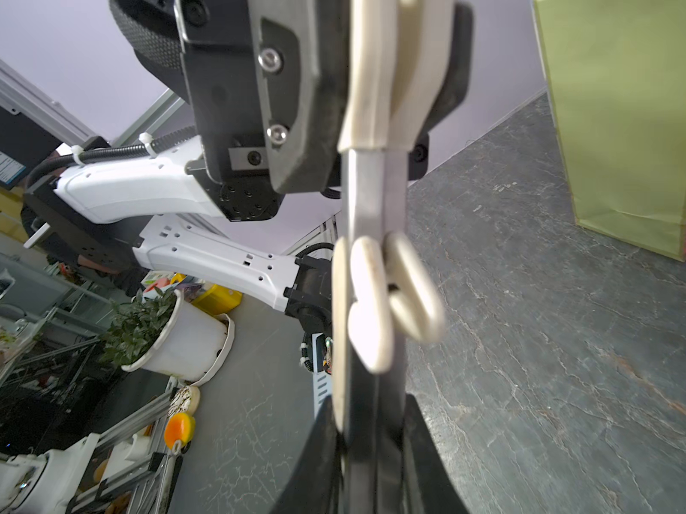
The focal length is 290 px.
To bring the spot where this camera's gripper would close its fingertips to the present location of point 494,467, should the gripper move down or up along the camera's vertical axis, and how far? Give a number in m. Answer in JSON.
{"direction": "down", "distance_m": 0.153}

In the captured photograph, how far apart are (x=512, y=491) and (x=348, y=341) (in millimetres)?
320

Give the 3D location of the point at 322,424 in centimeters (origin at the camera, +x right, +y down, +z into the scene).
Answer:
(-0.5, 4.4, 8.3)

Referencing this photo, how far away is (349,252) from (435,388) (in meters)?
0.36

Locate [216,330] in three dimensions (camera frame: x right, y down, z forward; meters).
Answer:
(-0.285, 0.158, 0.694)

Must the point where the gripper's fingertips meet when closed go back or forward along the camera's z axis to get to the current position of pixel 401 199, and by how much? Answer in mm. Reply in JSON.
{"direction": "back", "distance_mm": 28}

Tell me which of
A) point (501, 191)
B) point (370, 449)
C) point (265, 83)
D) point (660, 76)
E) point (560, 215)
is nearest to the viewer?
point (370, 449)

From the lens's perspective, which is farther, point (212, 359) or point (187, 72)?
point (212, 359)

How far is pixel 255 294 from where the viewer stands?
40.4 cm

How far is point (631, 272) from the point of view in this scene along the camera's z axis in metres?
0.30

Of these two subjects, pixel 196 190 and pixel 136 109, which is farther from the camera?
pixel 136 109

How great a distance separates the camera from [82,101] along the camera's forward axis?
0.60m

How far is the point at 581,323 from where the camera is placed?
302 mm

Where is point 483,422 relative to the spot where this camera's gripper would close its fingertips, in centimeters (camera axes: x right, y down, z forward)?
(15.0, 12.5, 21.7)

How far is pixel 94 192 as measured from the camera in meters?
0.30

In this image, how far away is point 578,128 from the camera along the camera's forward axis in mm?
261

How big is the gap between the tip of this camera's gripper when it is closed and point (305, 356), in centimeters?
46.0

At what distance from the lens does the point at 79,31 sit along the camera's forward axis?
540 mm

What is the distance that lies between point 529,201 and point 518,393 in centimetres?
26.9

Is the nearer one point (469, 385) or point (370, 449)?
point (370, 449)

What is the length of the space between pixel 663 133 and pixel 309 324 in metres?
0.41

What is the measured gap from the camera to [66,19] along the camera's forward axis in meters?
0.53

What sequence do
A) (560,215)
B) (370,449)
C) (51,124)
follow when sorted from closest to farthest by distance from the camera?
(370,449)
(560,215)
(51,124)

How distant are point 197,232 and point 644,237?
52.2cm

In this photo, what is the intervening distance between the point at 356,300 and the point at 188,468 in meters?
0.67

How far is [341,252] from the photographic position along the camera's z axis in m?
0.07

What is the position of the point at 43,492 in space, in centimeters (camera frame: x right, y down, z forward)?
(-60.1, 44.6, 65.5)
